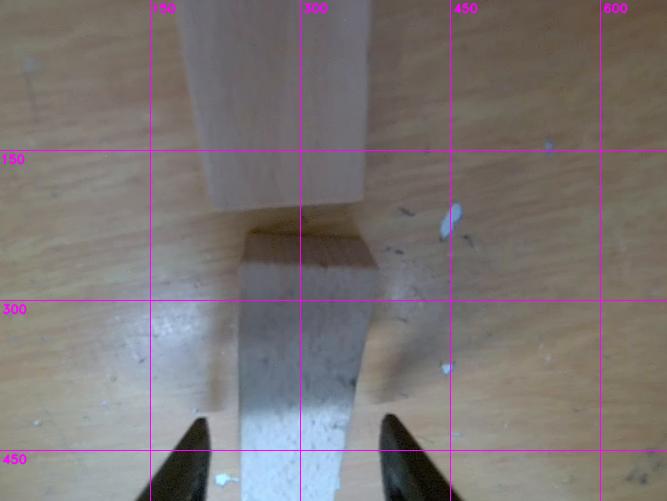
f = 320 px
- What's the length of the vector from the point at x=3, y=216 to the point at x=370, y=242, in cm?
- 8.6 cm
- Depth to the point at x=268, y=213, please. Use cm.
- 7.4 cm
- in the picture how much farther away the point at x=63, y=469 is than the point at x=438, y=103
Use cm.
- 2.8 cm
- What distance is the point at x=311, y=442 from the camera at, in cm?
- 8.1 cm
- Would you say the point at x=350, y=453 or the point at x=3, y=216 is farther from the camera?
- The point at x=350, y=453
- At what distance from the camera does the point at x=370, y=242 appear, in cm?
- 8.1 cm
